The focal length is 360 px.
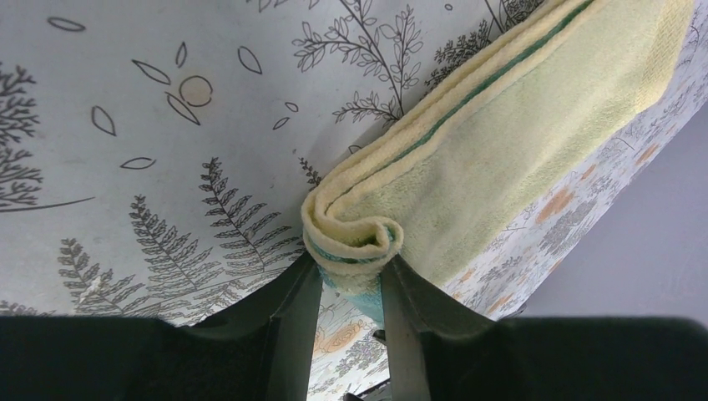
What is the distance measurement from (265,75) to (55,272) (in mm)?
70

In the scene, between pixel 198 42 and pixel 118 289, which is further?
pixel 118 289

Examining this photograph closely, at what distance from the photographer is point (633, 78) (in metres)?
0.191

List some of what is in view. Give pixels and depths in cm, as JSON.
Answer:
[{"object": "pale yellow towel", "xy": [501, 125], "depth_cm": 15.2}]

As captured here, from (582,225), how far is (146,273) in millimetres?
632

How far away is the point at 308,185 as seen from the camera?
122 mm

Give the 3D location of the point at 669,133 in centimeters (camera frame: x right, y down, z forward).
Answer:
(47.7, -10.7, 54.0)

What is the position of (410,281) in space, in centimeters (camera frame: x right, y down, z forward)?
(1.5, 2.2, 10.1)

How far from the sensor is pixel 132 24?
6.6 centimetres

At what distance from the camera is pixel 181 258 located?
0.353ft

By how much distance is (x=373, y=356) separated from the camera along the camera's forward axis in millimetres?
297

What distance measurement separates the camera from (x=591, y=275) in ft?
2.266

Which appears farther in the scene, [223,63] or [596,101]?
[596,101]

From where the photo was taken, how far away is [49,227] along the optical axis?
0.260 feet

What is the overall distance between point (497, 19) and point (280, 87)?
0.087 m

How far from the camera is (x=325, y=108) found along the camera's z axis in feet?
0.347

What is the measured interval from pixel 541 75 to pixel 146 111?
14.4 centimetres

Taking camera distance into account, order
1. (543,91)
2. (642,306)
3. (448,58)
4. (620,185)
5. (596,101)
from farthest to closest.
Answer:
1. (642,306)
2. (620,185)
3. (596,101)
4. (543,91)
5. (448,58)
